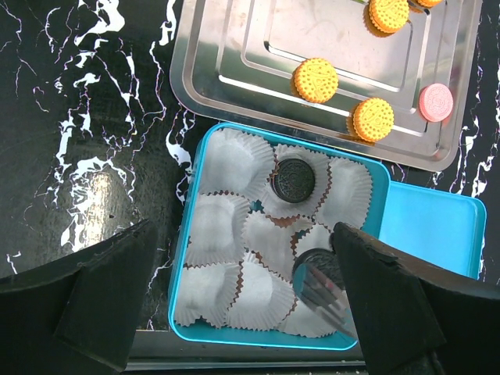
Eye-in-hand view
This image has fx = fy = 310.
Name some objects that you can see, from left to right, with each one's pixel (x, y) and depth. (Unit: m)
1. white paper baking cup: [207, 292], 0.304 m
2. white paper baking cup: [216, 236], 0.281 m
3. metal baking tray: [234, 61], 0.307 m
4. white paper baking cup: [238, 162], 0.308 m
5. white paper baking cup: [264, 299], 0.294 m
6. white paper baking cup: [273, 205], 0.306 m
7. white paper baking cup: [273, 242], 0.296 m
8. white paper baking cup: [301, 321], 0.307 m
9. yellow sandwich cookie: [316, 80], 0.318 m
10. white paper baking cup: [318, 235], 0.307 m
11. white paper baking cup: [348, 200], 0.339 m
12. yellow sandwich cookie: [373, 118], 0.339 m
13. pink round cookie: [436, 101], 0.367 m
14. blue plastic lid: [446, 230], 0.384 m
15. blue plastic container: [446, 230], 0.384 m

